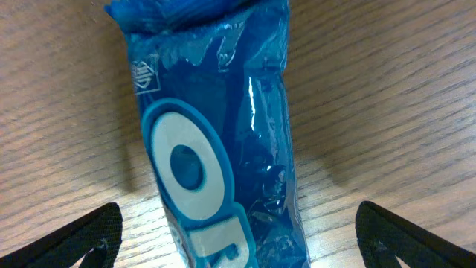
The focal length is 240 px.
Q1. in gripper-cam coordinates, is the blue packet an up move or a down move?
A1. up

